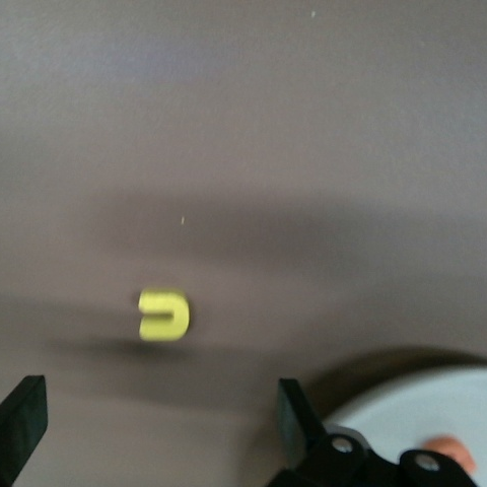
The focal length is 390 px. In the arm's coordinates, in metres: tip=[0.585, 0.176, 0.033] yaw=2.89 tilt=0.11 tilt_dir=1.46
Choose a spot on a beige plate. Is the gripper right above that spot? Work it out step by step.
Beige plate: at (473, 401)
Going straight down, the gripper lands at: (168, 343)
Gap right in the picture ≈ 0.162 m
Gap up in the picture ≈ -0.036 m
Picture right, in the arm's axes = (cos(yaw), sin(yaw)) = (cos(2.89), sin(2.89)) = (-0.969, 0.249)
Picture up, in the arm's axes = (-sin(yaw), cos(yaw)) = (-0.249, -0.969)
Move = gap right × picture right + gap up × picture up = 0.162 × (-0.969, 0.249) + (-0.036) × (-0.249, -0.969) = (-0.148, 0.075) m
Target = tip + move = (0.585, 0.176) + (-0.148, 0.075) = (0.437, 0.251) m
Length of the move = √((-0.148)² + 0.075²) = 0.166 m
Lined up (within 0.02 m)? 0.166 ≥ 0.02, so no
